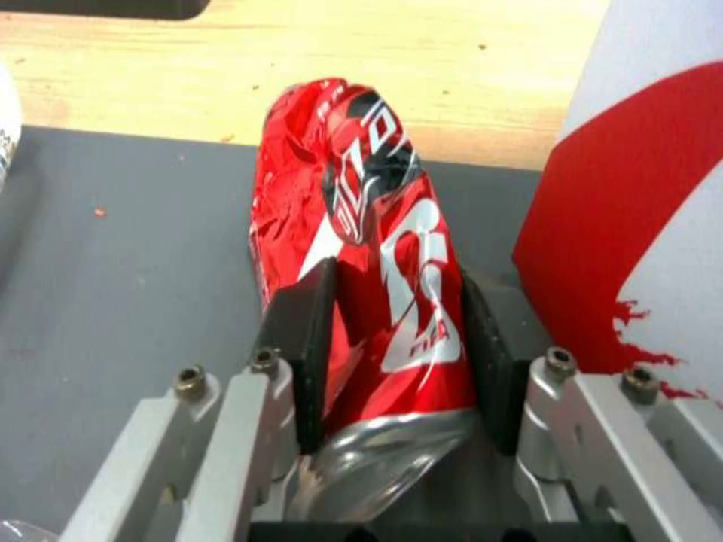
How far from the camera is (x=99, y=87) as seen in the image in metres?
0.263

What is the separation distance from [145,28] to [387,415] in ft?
1.155

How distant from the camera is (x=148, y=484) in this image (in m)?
0.064

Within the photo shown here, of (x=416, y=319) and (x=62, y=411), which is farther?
(x=62, y=411)

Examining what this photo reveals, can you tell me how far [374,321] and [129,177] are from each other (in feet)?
0.565

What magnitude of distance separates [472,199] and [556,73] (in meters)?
0.147

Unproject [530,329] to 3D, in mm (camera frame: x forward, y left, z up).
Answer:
(98, -45, -12)

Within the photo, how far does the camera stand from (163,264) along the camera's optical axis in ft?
0.565

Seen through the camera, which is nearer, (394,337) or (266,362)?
(266,362)

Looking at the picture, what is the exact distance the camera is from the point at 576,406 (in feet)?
0.247

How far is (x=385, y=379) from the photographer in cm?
10.6

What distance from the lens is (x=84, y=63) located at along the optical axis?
281mm

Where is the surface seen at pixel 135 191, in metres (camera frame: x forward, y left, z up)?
(0.200, 0.125, 0.033)

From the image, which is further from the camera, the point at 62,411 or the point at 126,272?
the point at 126,272

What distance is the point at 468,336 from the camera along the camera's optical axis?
4.43 inches

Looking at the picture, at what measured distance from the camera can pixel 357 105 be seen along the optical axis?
5.41 inches

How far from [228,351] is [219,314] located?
16mm
